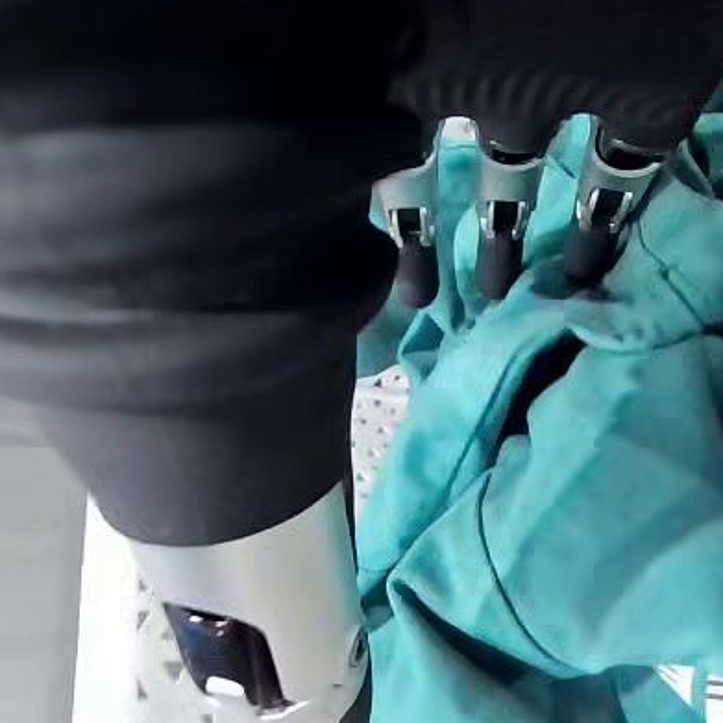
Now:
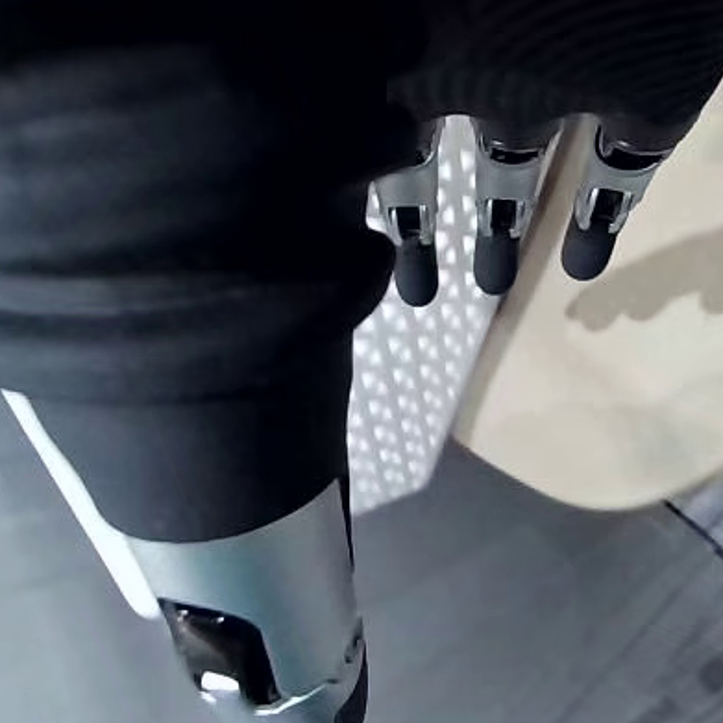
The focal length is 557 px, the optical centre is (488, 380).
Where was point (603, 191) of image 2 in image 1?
on the gripper
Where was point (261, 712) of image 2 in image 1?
on the gripper
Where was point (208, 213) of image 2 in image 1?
on the gripper
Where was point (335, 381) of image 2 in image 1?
on the gripper
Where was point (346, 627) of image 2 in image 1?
on the gripper
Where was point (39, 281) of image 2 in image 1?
on the gripper
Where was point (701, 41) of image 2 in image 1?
on the gripper
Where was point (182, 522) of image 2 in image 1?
on the gripper
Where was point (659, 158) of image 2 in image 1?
on the gripper
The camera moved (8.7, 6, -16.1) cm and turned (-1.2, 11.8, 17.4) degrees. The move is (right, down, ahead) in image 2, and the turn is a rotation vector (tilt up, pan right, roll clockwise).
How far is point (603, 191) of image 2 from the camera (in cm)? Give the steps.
In image 1: it moves with the camera, so can't triangulate
Depth ≈ 13.4 cm
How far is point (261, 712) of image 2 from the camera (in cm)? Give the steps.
In image 1: it moves with the camera, so can't triangulate
Depth ≈ 7.8 cm
